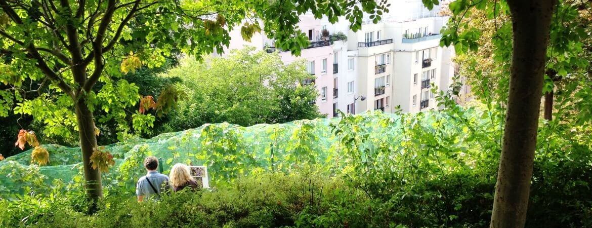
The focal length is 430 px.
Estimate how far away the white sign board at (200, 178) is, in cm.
492.2
